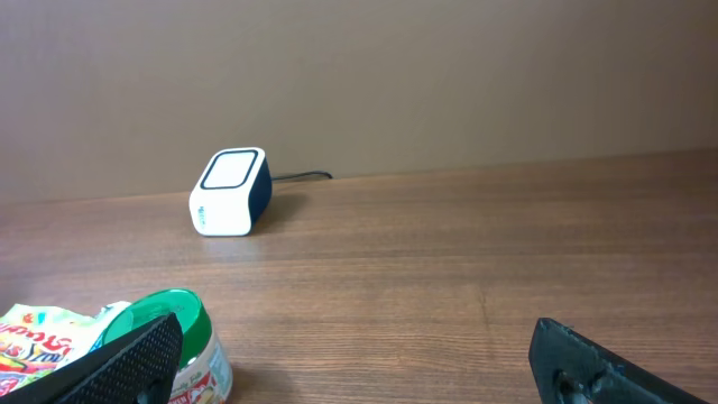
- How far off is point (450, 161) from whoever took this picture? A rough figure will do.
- 60 centimeters
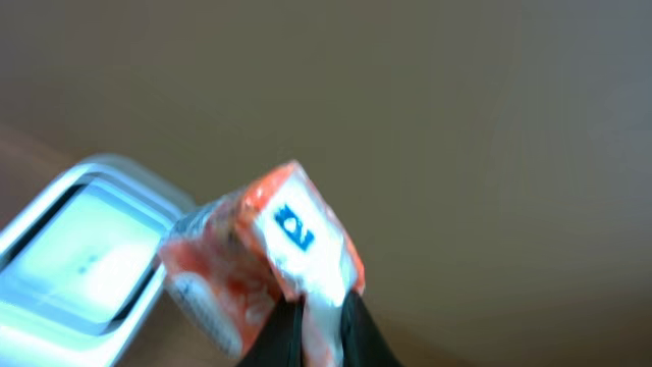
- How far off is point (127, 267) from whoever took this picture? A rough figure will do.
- 21 centimeters
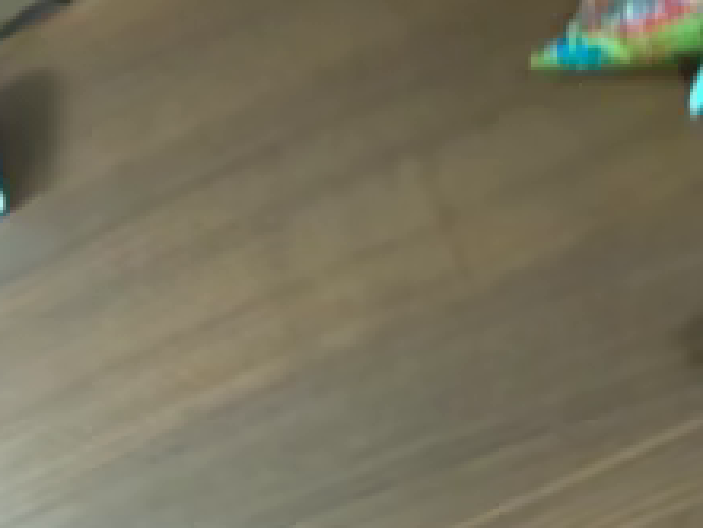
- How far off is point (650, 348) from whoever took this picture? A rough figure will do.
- 56 centimeters
